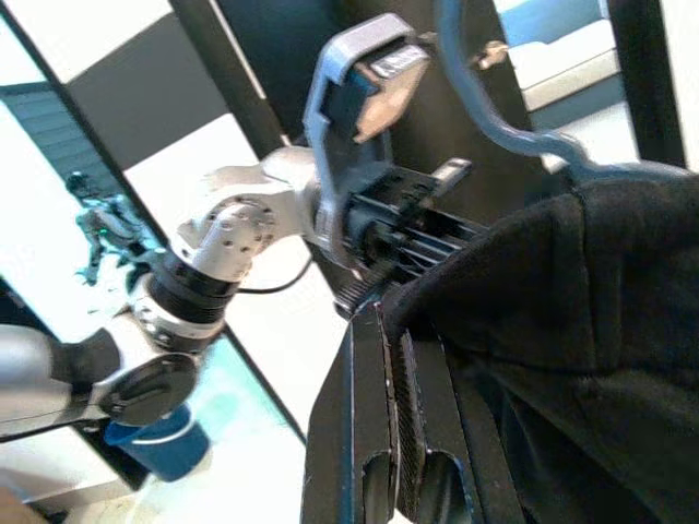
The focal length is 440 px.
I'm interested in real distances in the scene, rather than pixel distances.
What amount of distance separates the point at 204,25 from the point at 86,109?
0.29 m

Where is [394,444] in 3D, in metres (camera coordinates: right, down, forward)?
(0.007, 0.029, 0.068)

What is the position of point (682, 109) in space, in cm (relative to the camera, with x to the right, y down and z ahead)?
(64.6, -27.7, 85.7)

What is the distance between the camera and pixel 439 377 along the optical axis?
7.6 cm

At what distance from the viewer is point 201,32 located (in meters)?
0.83

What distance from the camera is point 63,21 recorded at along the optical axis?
2.763 ft

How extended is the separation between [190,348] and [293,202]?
13.8 centimetres

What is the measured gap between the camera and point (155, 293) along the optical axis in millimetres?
307

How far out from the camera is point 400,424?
70 millimetres

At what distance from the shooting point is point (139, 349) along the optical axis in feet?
1.01

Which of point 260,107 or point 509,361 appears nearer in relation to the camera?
point 509,361

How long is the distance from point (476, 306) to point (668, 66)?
3.355 ft

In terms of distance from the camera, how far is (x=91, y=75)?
860 mm

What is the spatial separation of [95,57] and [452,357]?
3.295ft

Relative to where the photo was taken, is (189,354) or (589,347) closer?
(589,347)

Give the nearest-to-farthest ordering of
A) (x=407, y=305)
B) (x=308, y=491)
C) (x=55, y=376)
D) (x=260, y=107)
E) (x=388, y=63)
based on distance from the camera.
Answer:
(x=308, y=491)
(x=407, y=305)
(x=388, y=63)
(x=55, y=376)
(x=260, y=107)

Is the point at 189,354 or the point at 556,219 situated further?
the point at 189,354

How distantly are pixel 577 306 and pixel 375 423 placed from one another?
0.05m

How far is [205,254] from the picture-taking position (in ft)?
0.94

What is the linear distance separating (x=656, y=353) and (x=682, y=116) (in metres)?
1.01

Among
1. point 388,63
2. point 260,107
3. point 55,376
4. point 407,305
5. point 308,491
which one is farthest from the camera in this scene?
point 260,107

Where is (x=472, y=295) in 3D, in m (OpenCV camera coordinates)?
(0.024, 0.008, 0.087)

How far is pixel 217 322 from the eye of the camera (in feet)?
1.07
